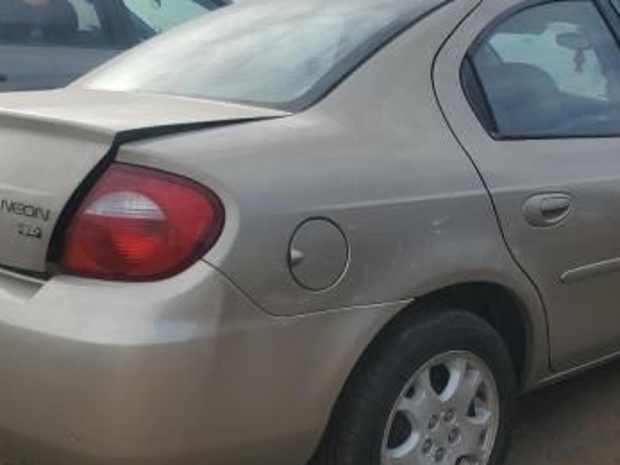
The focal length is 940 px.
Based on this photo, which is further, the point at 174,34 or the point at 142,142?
the point at 174,34

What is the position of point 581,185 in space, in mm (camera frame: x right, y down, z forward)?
(811, -142, 2747)

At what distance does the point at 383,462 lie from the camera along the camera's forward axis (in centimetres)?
232

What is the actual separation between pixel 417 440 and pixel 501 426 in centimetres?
35

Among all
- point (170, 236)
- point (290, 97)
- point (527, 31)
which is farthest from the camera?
point (527, 31)

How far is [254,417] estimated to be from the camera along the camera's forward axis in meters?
2.07

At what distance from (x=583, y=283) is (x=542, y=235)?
0.28 m

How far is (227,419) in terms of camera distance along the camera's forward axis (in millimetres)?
2039

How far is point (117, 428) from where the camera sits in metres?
1.98

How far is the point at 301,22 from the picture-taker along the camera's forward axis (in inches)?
114

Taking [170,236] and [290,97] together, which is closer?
[170,236]

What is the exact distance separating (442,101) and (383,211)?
0.47 m

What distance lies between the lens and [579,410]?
336 cm

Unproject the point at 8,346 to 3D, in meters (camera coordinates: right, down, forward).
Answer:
(-0.65, 0.25, 2.08)

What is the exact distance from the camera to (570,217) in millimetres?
2699

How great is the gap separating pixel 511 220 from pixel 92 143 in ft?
3.69

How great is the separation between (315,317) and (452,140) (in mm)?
695

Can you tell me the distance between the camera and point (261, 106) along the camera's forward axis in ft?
7.90

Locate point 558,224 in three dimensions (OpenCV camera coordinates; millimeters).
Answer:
(719, -24, 2665)

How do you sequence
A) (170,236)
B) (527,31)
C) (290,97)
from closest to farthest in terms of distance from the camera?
1. (170,236)
2. (290,97)
3. (527,31)

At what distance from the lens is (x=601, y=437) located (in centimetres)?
313

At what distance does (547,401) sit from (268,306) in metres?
1.81

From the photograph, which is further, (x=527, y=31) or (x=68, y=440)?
(x=527, y=31)
